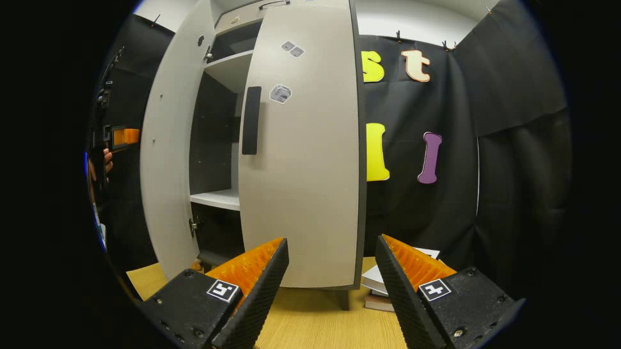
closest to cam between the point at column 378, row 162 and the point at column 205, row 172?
The nearer one is the point at column 205, row 172.
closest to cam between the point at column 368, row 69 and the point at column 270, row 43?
The nearer one is the point at column 270, row 43.
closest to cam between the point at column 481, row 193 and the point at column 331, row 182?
The nearer one is the point at column 331, row 182.
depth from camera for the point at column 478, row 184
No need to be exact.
Around 28 inches.
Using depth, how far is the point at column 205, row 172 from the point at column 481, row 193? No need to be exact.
It's about 50 inches.
